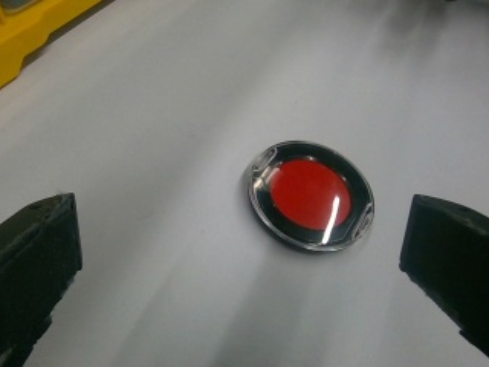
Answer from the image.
width of the red disc at pixel (x=310, y=194) (centimetres) = 4.1
